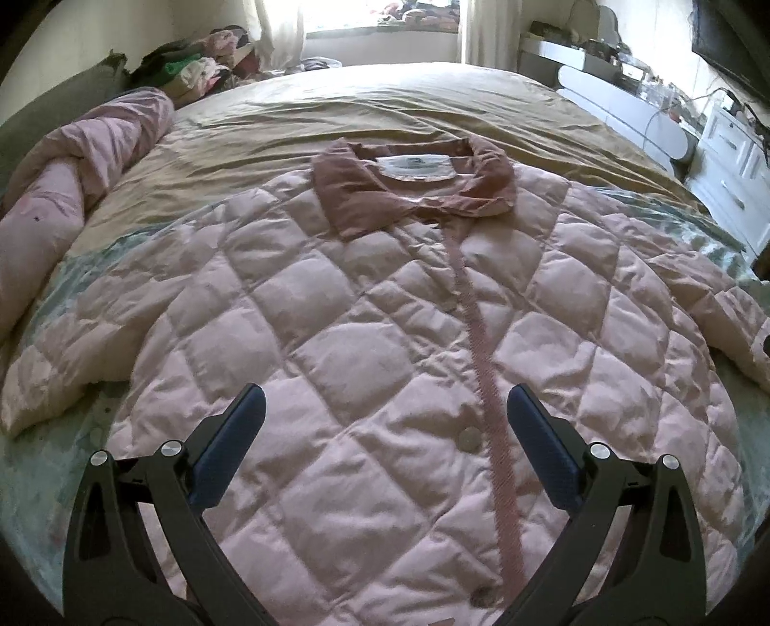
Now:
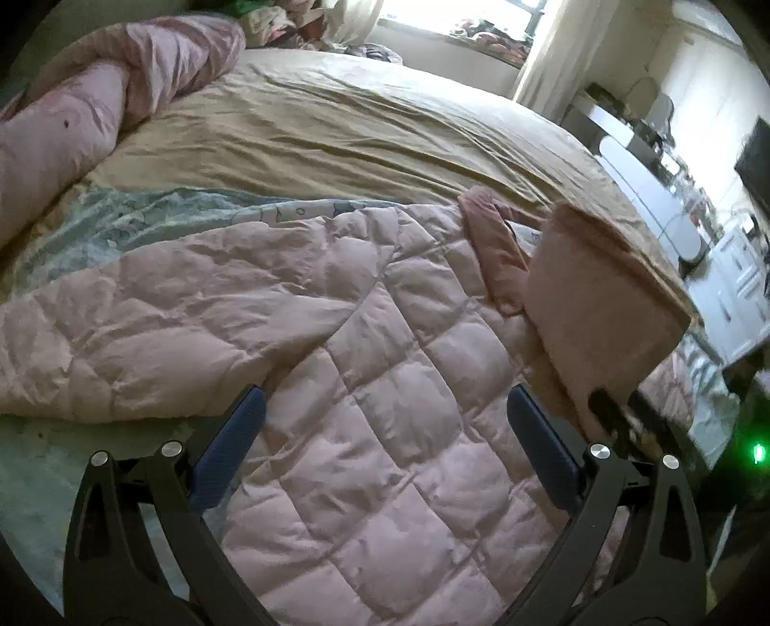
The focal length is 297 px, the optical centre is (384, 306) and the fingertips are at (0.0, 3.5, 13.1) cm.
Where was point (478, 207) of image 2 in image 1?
[325, 156]
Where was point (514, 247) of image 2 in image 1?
[364, 174]
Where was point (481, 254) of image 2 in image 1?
[323, 193]
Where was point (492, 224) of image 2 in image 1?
[335, 163]
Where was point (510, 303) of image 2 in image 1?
[354, 225]
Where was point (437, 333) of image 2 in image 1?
[264, 278]
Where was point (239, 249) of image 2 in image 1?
[133, 263]
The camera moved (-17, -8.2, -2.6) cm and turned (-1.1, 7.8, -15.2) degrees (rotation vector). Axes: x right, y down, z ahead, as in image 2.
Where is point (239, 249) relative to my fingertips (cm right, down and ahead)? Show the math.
Match in image 1: (133, 263)
Lens distortion: too large to triangulate
Estimated depth ~ 23.4 cm
Right of the camera ~ -12.7 cm
Down from the camera ~ -5.0 cm
From the fingertips = (right, down, depth) - fingertips = (-12.7, -5.0, 23.4) - (0.0, 3.5, 13.1) = (-12.7, -8.5, 10.3) cm
Is that point where the fingertips would close? no
